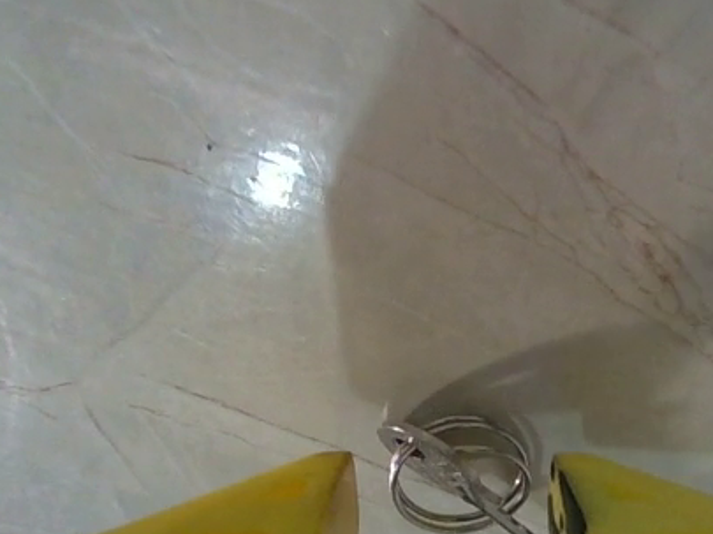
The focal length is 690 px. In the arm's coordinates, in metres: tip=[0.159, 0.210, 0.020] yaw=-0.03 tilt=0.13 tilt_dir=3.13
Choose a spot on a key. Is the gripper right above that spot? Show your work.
Key: pixel (441, 455)
Where the gripper would land: (460, 432)
Error right in the picture: about -0.003 m
Error up in the picture: about -0.003 m
Picture right, in the arm's axes = (cos(yaw), sin(yaw)) = (cos(-0.03), sin(-0.03)) = (1.000, -0.030)
Picture up, in the arm's axes = (-sin(yaw), cos(yaw)) = (0.030, 1.000)
Move = error right * picture right + error up * picture up = -0.003 * (1.000, -0.030) + (-0.003) * (0.030, 1.000) = (-0.003, -0.003) m
Target = tip + move = (0.159, 0.210) + (-0.003, -0.003) = (0.156, 0.207) m
Distance to move = sqrt((-0.003)^2 + (-0.003)^2) = 0.004 m
Lined up (within 0.02 m)? 0.004 < 0.02, so yes
